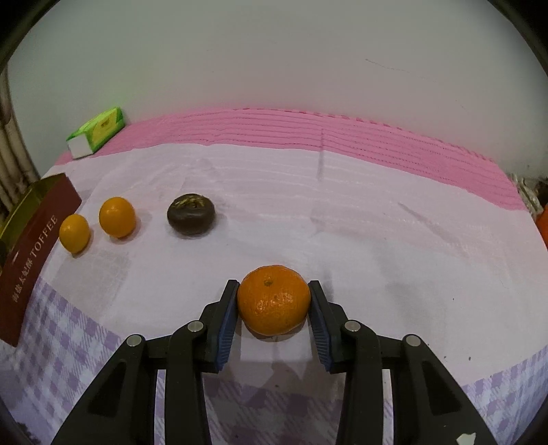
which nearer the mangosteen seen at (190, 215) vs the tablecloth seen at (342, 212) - The mangosteen
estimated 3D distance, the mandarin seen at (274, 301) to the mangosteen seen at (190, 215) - 92 millimeters
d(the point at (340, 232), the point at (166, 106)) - 427 millimeters
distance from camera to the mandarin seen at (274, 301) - 93 millimeters
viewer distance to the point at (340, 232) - 155 millimeters
